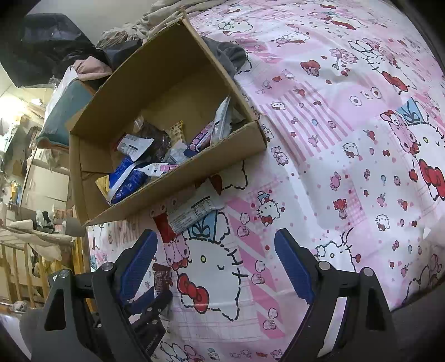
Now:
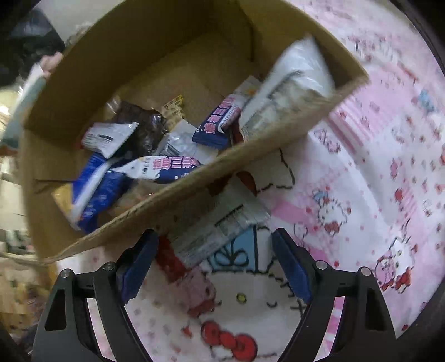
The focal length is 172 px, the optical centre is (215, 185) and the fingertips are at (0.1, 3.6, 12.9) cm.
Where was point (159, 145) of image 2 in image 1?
[165, 155]
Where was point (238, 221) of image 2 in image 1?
[204, 206]
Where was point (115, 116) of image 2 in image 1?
[140, 132]
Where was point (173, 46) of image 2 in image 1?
[179, 79]
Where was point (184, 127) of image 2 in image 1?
[180, 144]
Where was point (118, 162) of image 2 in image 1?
[140, 164]
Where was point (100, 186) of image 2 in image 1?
[128, 178]
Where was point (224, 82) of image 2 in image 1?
[211, 111]
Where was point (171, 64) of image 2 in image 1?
[178, 94]
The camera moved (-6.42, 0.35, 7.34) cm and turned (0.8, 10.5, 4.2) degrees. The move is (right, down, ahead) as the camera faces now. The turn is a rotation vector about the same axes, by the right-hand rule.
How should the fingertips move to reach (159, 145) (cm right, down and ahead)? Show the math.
In image 1: (165, 155)
Lens distortion: small
With the camera's turn undone = (165, 155) rotated by (-0.8, -10.5, -4.2) degrees = (126, 161)
Disparity in x = 126 - 159 = -33 px
Pixels from centre = 126 - 215 = -89 px
Depth = (focal length * move right - pixels from centre * move ahead) / disparity = (172 * (-6.42) - (-89) * 7.34) / (-33) = (-1104.24 - (-653.26)) / (-33) = -450.98 / (-33) = 13.7 cm
Right of the camera ~ -4.7 cm
Down from the camera ~ -3.3 cm
From the fingertips = (right, down, depth) - fingertips = (-4.7, -3.3, 13.7) - (0.1, 3.6, 12.9) = (-4.8, -6.9, 0.8) cm
Would the fingertips close on that exact spot? no
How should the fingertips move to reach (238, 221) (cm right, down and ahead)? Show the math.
In image 1: (204, 206)
Lens distortion: small
With the camera's turn undone = (204, 206) rotated by (-0.8, -10.5, -4.2) degrees = (173, 211)
Disparity in x = 173 - 238 = -65 px
Pixels from centre = 173 - 215 = -42 px
Depth = (focal length * move right - pixels from centre * move ahead) / disparity = (172 * (-6.42) - (-42) * 7.34) / (-65) = (-1104.24 - (-308.28)) / (-65) = -795.96 / (-65) = 12.2 cm
Right of the camera = (x - centre x) * depth / focal length = (238 - 215) * 12.2 / 172 = 1.6 cm
Down from the camera = (y - centre y) * depth / focal length = (221 - 185) * 12.2 / 172 = 2.6 cm
From the fingertips = (right, down, depth) - fingertips = (1.6, 2.6, 12.2) - (0.1, 3.6, 12.9) = (1.5, -1.0, -0.7) cm
Would the fingertips close on that exact spot? maybe
